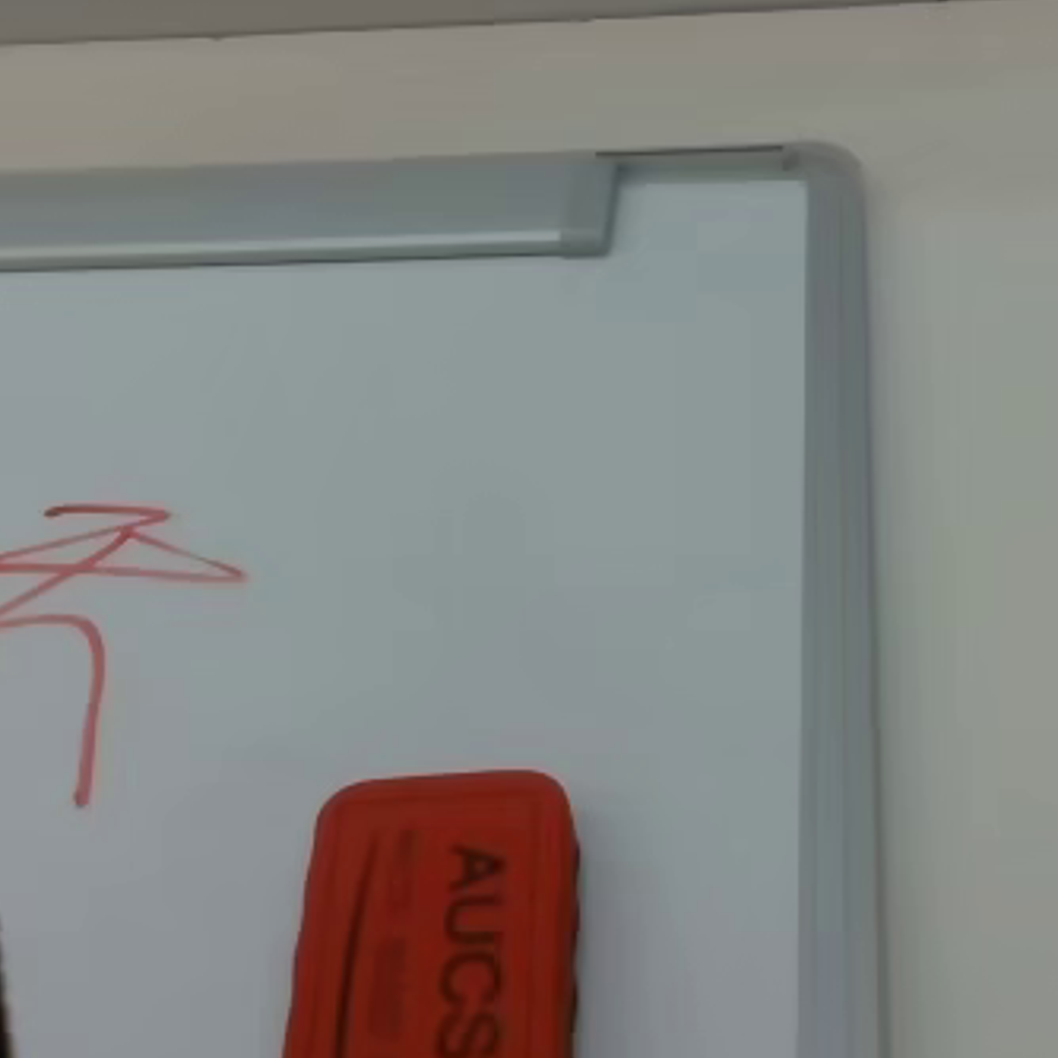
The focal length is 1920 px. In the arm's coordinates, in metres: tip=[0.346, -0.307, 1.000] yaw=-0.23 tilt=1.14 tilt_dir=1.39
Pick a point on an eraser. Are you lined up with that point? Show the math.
Eraser: pixel (422, 1015)
Spot straight below the gripper: below the picture
Offset right in the picture: about -0.059 m
Offset up in the picture: about 0.125 m
Picture right, in the arm's axes = (cos(yaw), sin(yaw)) = (cos(-0.23), sin(-0.23)) = (0.974, -0.228)
Picture up, in the arm's axes = (-sin(yaw), cos(yaw)) = (0.228, 0.974)
Move = offset right * picture right + offset up * picture up = -0.059 * (0.974, -0.228) + 0.125 * (0.228, 0.974) = (-0.029, 0.135) m
Target = tip + move = (0.346, -0.307) + (-0.029, 0.135) = (0.317, -0.172) m
Distance to move = sqrt((-0.029)^2 + 0.135^2) = 0.138 m
Lined up (within 0.02 m)? 0.138 >= 0.02, so no
